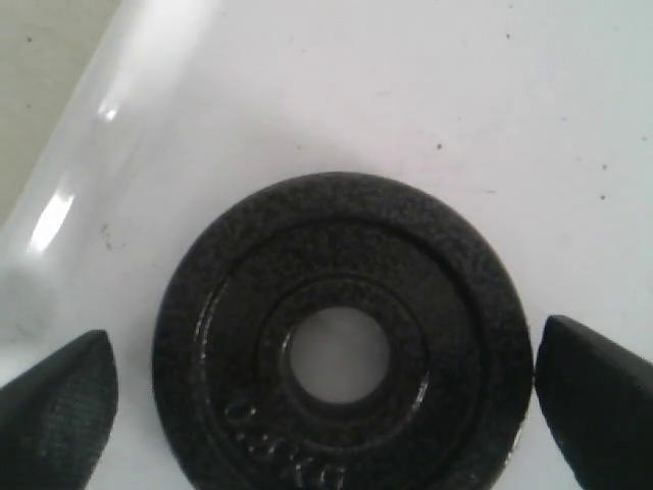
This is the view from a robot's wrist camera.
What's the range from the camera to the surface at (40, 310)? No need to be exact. 134 millimeters
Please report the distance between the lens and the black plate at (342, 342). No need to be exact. 132 millimeters
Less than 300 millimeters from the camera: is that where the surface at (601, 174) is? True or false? True
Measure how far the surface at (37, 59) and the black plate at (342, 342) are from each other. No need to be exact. 113 millimeters
